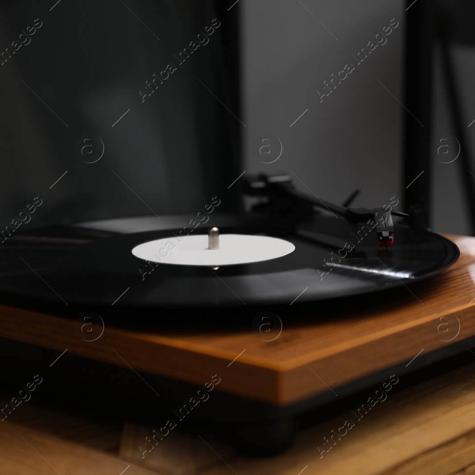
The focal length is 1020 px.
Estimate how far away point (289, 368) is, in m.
0.456
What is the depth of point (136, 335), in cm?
48.8
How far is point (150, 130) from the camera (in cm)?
89.1
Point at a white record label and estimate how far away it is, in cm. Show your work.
Position in the image: (213, 257)
Edge pixels: (131, 251), (294, 247)
Size in the image = √((294 − 131)² + (251 − 247)²) = 163 px
Real size ≈ 10.0 cm
Depth = focal length × real size ÷ size in the image = 1020 × 10.0 ÷ 163 = 62.6 cm
